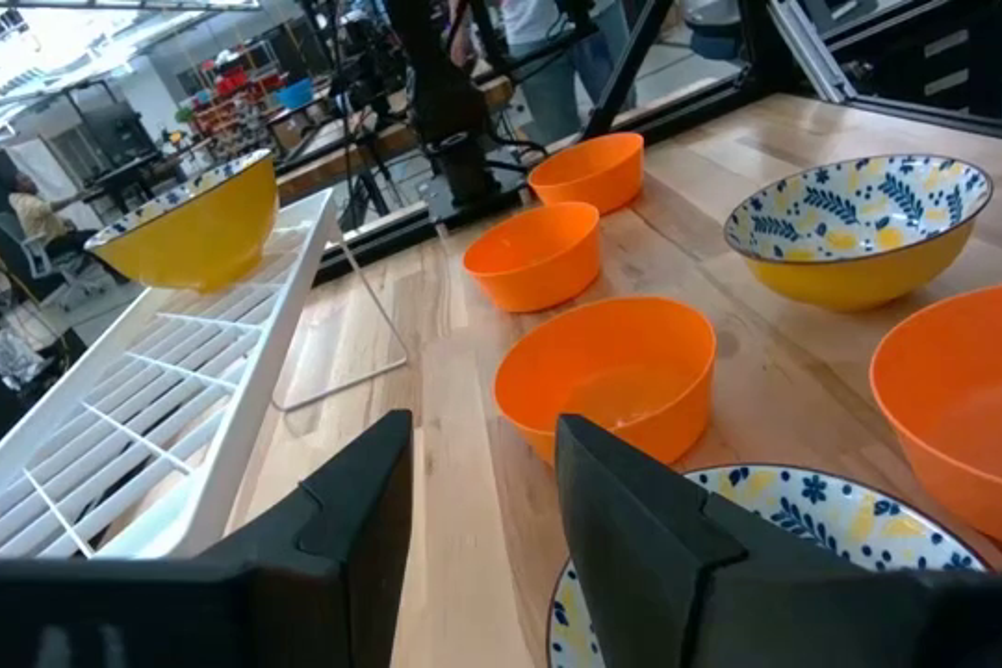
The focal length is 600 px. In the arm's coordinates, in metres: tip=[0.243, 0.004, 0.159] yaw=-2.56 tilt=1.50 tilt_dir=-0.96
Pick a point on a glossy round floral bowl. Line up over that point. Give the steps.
Glossy round floral bowl: at (186, 242)
Going straight down, the gripper lands: below the picture
Error right in the picture: about -0.139 m
Error up in the picture: about 0.211 m
Picture right, in the arm's axes = (cos(yaw), sin(yaw)) = (cos(-2.56), sin(-2.56)) = (-0.836, -0.549)
Picture up, in the arm's axes = (-sin(yaw), cos(yaw)) = (0.549, -0.836)
Move = error right * picture right + error up * picture up = -0.139 * (-0.836, -0.549) + 0.211 * (0.549, -0.836) = (0.232, -0.100) m
New position = tip + move = (0.243, 0.004) + (0.232, -0.100) = (0.475, -0.096) m
Length of the move = sqrt(0.232^2 + (-0.100)^2) = 0.253 m
Lined up to begin with (within 0.02 m)? 0.253 >= 0.02, so no
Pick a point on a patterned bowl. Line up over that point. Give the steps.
Patterned bowl: at (837, 513)
Going straight down, the gripper lands: below the picture
Error right in the picture: about 0.083 m
Error up in the picture: about 0.068 m
Picture right, in the arm's axes = (cos(yaw), sin(yaw)) = (cos(-2.56), sin(-2.56)) = (-0.836, -0.549)
Picture up, in the arm's axes = (-sin(yaw), cos(yaw)) = (0.549, -0.836)
Move = error right * picture right + error up * picture up = 0.083 * (-0.836, -0.549) + 0.068 * (0.549, -0.836) = (-0.032, -0.102) m
New position = tip + move = (0.243, 0.004) + (-0.032, -0.102) = (0.211, -0.098) m
Length of the move = sqrt((-0.032)^2 + (-0.102)^2) = 0.107 m
Lined up to begin with (within 0.02 m)? 0.107 >= 0.02, so no
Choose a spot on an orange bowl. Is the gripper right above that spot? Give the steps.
Orange bowl: at (949, 372)
Going straight down, the gripper lands: below the picture
Error right in the picture: about 0.174 m
Error up in the picture: about 0.146 m
Picture right, in the arm's axes = (cos(yaw), sin(yaw)) = (cos(-2.56), sin(-2.56)) = (-0.836, -0.549)
Picture up, in the arm's axes = (-sin(yaw), cos(yaw)) = (0.549, -0.836)
Move = error right * picture right + error up * picture up = 0.174 * (-0.836, -0.549) + 0.146 * (0.549, -0.836) = (-0.065, -0.218) m
New position = tip + move = (0.243, 0.004) + (-0.065, -0.218) = (0.178, -0.214) m
Length of the move = sqrt((-0.065)^2 + (-0.218)^2) = 0.227 m
Lined up (within 0.02 m)? 0.227 >= 0.02, so no
